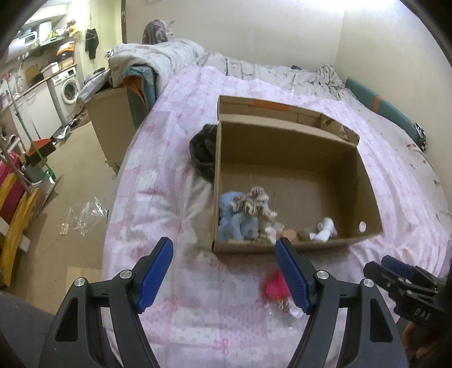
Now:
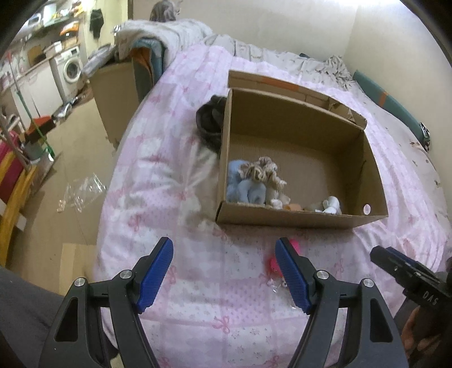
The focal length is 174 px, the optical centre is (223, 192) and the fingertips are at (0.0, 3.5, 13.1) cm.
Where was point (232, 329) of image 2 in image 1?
[230, 350]
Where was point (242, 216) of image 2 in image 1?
[235, 249]
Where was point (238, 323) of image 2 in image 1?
[237, 344]
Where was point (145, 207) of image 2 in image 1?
[145, 241]
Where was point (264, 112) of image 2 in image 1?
[254, 141]
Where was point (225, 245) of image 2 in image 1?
[221, 274]
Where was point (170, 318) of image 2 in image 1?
[173, 342]
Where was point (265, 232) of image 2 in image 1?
[260, 260]
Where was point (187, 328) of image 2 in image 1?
[189, 351]
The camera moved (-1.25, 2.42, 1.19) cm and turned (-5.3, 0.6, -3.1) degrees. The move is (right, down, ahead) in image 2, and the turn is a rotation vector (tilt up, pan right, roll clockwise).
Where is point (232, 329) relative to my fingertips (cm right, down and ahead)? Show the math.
Match in image 1: (230, 350)
Lens distortion: too large to triangulate
Depth by eye ≈ 15.5 cm
Right of the camera ≈ 0.9 cm
Down from the camera ≈ 15.7 cm
Offset = (right, down, depth) - fingertips = (0.9, 15.7, 15.5) - (0.0, 3.5, 13.1) = (0.9, 12.2, 2.4) cm
Between the fingers? no
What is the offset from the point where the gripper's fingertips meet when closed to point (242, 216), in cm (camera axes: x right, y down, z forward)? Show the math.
Match in image 1: (235, 249)
Lens distortion: too large to triangulate
Depth by eye ≈ 20.8 cm
Right of the camera = (x - centre x) × depth / focal length = (242 - 223) × 20.8 / 174 = 2.3 cm
Down from the camera = (y - centre y) × depth / focal length = (216 - 192) × 20.8 / 174 = 2.9 cm
Offset = (right, down, depth) - fingertips = (2.3, 2.9, 20.8) - (0.0, 3.5, 13.1) = (2.3, -0.6, 7.7) cm
Between the fingers? no
